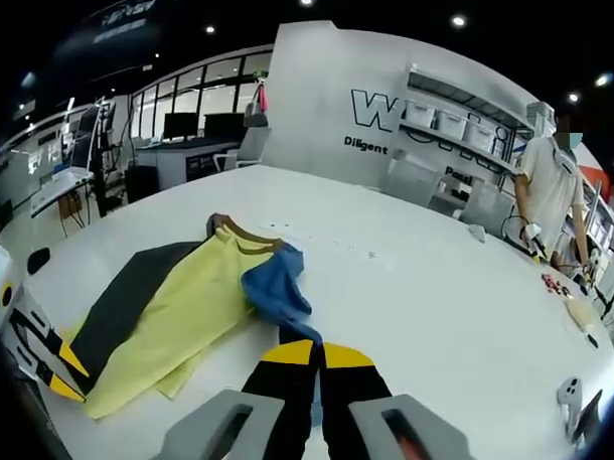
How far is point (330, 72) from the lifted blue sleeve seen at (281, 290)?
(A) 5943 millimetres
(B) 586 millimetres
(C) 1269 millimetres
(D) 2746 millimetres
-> (D)
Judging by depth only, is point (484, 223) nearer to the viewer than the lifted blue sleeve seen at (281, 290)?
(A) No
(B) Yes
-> (A)
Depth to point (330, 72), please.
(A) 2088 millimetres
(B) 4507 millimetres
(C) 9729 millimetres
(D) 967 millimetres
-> (A)
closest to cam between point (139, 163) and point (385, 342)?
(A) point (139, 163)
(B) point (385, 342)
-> (B)
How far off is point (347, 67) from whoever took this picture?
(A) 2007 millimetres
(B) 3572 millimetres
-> (A)
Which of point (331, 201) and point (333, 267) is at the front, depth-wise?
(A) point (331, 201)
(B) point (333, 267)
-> (B)
